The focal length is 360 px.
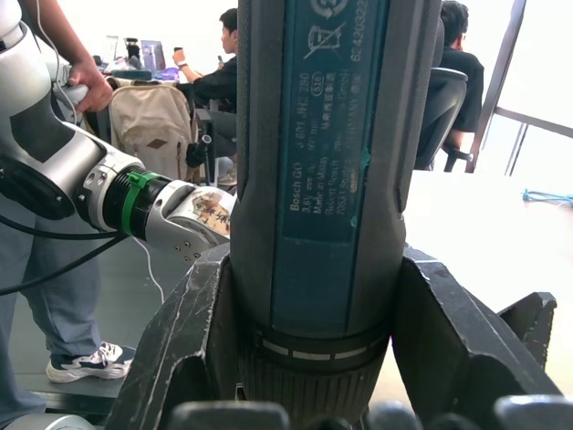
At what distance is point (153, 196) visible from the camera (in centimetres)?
27.2

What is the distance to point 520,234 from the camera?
1.520 ft

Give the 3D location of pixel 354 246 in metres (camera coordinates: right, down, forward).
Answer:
(0.012, 0.006, 0.065)

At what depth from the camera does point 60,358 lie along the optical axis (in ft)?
3.238

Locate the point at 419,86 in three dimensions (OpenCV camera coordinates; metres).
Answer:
(0.023, -0.022, 0.061)

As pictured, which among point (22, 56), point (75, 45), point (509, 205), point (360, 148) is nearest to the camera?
point (360, 148)

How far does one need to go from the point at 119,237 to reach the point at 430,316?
0.900 feet

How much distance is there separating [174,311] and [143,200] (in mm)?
229

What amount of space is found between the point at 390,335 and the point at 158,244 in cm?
22.7

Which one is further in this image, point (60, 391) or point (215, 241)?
point (60, 391)

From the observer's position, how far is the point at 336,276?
6.7 centimetres

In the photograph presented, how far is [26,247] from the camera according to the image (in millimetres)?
668

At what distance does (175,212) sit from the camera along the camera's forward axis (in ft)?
0.873

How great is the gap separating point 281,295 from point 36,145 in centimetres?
27.6

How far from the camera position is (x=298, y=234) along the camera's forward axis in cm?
6.5

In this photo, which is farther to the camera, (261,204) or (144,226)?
(144,226)

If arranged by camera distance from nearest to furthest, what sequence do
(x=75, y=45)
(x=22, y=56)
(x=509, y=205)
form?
(x=22, y=56) → (x=509, y=205) → (x=75, y=45)

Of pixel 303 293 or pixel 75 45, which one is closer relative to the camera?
pixel 303 293

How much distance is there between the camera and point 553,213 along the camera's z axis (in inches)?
21.46

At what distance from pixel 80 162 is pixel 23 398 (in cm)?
77.7

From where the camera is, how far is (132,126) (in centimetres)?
116.0

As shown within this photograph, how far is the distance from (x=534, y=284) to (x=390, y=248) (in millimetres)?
371

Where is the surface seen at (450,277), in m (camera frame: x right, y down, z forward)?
(0.032, 0.012, 0.070)
